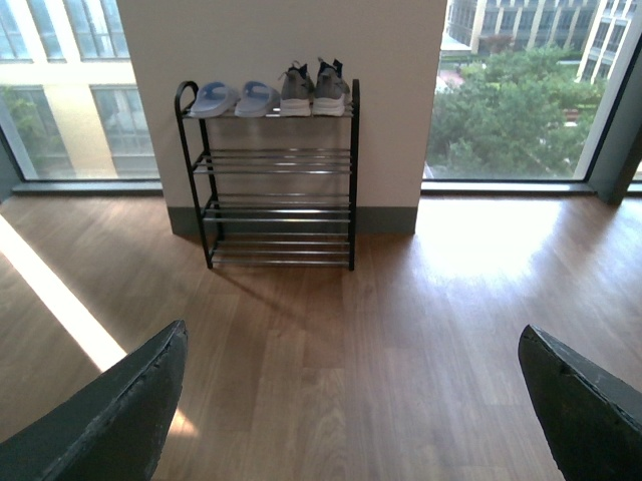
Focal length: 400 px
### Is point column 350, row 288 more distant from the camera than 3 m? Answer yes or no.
No.

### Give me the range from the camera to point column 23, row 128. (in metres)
1.725 m.

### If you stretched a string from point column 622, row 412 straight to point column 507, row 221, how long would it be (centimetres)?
169.1 cm.

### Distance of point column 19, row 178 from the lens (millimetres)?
1803 mm.

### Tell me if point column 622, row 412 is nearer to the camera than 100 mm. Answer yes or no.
Yes.

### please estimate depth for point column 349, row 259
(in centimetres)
134.7 cm.

